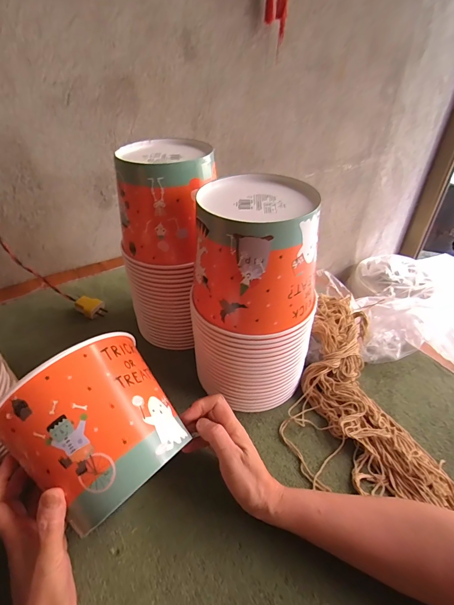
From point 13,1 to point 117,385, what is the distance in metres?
0.60

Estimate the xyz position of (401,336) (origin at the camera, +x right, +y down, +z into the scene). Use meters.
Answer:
(0.274, 0.053, 0.506)

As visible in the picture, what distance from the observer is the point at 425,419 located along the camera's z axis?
0.45 m

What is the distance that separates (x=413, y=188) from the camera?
4.425ft

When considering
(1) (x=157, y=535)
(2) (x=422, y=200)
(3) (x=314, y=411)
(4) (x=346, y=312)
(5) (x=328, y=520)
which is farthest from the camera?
(2) (x=422, y=200)

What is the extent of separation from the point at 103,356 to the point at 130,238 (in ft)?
0.63

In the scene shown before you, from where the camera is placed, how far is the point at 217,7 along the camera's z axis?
2.094 feet

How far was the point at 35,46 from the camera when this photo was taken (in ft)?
1.74

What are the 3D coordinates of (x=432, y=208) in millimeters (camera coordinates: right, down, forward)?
(891, -407, 1402)

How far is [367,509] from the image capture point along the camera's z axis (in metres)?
0.32

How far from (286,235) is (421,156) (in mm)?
1280

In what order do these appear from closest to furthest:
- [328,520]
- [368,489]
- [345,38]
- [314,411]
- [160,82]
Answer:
[328,520]
[368,489]
[314,411]
[160,82]
[345,38]

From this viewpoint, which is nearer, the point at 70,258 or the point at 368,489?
the point at 368,489

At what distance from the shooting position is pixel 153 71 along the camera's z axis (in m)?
0.63

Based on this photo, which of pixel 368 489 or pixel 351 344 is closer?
pixel 368 489

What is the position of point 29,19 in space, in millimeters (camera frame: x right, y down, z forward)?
(-311, -446, 509)

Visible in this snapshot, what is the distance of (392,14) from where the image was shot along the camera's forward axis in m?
0.85

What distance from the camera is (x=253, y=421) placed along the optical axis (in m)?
0.45

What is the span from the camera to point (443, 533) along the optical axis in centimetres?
29.4

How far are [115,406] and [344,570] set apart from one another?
0.28m

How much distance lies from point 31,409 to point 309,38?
0.95 meters

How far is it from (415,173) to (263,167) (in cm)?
76.4
